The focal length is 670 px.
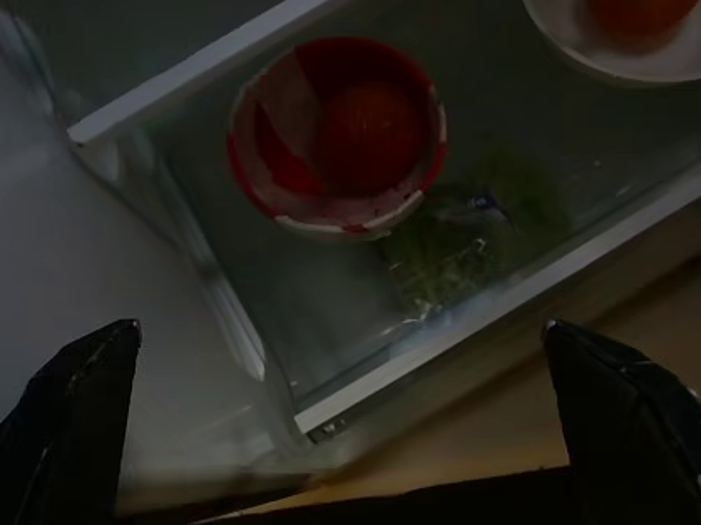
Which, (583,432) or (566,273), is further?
(566,273)

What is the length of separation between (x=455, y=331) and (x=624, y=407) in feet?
1.095

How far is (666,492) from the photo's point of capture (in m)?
0.076

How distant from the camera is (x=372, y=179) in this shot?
42.3 centimetres

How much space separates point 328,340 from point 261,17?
0.289 meters

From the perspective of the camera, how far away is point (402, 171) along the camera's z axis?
0.413 m

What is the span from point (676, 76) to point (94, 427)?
420 millimetres

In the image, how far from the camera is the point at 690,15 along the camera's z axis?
0.441 metres

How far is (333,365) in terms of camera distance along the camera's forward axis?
0.486 m

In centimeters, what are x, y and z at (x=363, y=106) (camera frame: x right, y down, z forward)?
(0.8, -9.8, 41.8)

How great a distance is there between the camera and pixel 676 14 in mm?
422

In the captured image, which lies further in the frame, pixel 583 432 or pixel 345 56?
pixel 345 56

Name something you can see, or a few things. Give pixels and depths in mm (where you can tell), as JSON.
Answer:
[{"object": "red bowl", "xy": [338, 139], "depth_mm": 427}, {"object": "glass shelf", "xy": [312, 315]}]

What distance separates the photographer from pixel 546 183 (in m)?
0.553

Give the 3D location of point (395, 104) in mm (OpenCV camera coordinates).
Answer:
(28, -97, 412)

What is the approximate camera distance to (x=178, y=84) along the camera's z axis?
238 millimetres

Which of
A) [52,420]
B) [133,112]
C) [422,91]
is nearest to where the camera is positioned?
[52,420]

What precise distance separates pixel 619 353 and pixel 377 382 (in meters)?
0.327
